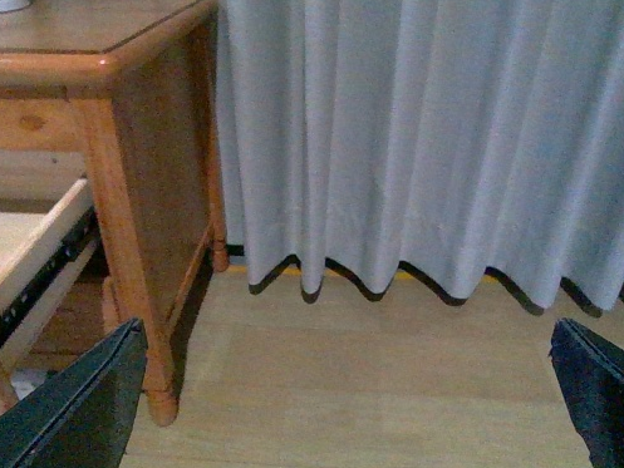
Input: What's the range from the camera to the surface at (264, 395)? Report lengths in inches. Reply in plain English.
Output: The camera is 29.7 in from the surface at (264, 395).
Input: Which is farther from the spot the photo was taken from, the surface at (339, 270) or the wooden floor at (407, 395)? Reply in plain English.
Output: Farther: the surface at (339, 270)
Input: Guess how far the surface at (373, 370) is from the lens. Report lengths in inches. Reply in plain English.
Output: Maybe 31.7 in.
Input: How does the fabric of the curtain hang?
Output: It hangs in soft vertical folds with a wavy bottom edge.
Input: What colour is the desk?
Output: Reddish brown
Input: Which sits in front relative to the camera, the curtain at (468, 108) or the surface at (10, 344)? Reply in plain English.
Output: That's the surface at (10, 344).
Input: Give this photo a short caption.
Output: Wooden desk beside a long curtain
